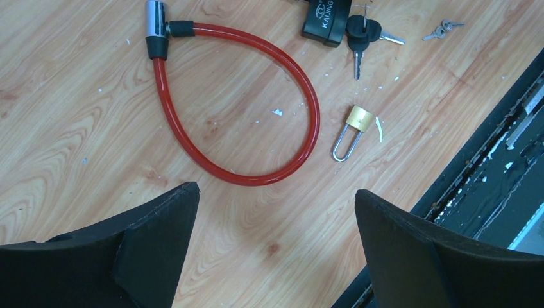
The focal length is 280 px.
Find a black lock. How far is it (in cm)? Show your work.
Pixel: (323, 28)
Opposite edges: (306, 18), (346, 24)
Size in pixels = sqrt((346 - 306)^2 + (24 - 18)^2) = 40 px
Real size: about 4.7 cm
Depth = focal length * real size / size in pixels = 280 * 4.7 / 40 = 32.9 cm
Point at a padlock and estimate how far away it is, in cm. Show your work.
Pixel: (359, 120)
Opposite edges: (338, 162), (365, 110)
Size in pixels = sqrt((365 - 338)^2 + (162 - 110)^2) = 59 px
Real size: about 7.3 cm
Depth = focal length * real size / size in pixels = 280 * 7.3 / 59 = 34.6 cm
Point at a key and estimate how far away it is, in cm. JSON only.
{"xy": [439, 33], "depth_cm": 37.0}
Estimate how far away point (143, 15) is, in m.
0.318
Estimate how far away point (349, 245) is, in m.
0.369
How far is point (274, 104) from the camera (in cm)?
34.5
